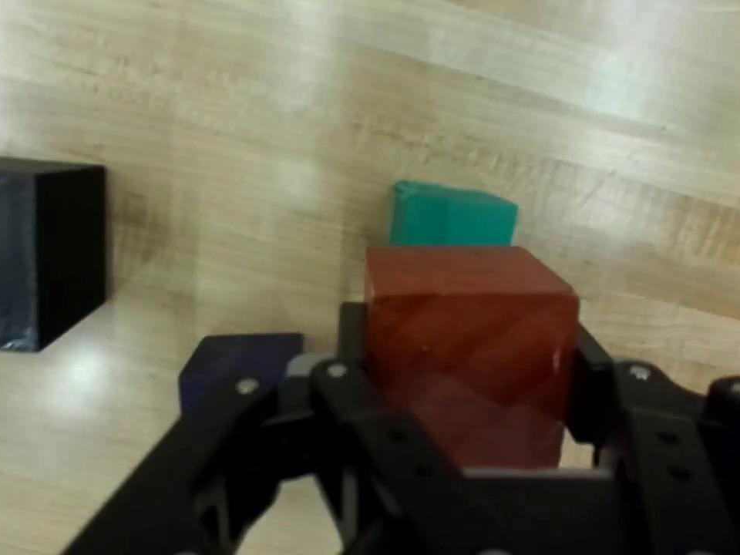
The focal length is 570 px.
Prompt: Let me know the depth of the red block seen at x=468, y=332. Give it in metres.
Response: 0.136 m

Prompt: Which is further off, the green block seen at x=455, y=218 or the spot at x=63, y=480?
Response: The spot at x=63, y=480

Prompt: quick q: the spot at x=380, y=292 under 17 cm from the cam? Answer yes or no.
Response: Yes

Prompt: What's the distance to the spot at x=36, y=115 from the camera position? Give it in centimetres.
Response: 25.5 cm

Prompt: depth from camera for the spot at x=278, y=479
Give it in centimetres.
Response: 11.7 cm

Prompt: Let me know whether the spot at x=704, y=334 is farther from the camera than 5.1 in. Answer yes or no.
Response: Yes

